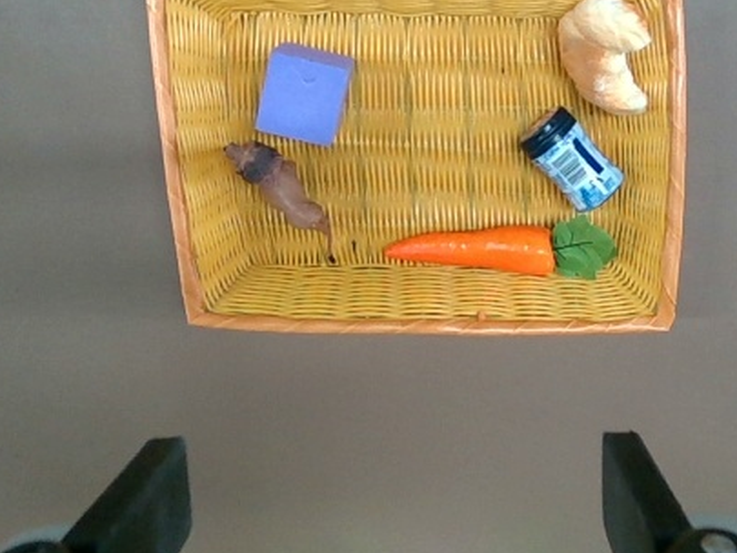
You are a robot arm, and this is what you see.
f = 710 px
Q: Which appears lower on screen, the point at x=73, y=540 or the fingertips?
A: the point at x=73, y=540
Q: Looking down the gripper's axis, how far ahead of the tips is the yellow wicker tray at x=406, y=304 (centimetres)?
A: 40.8 cm
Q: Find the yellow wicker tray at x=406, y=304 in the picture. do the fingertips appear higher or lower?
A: lower
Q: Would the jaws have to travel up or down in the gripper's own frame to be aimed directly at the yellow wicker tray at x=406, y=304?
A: down
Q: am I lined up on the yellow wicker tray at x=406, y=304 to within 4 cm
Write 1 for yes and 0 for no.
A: 0
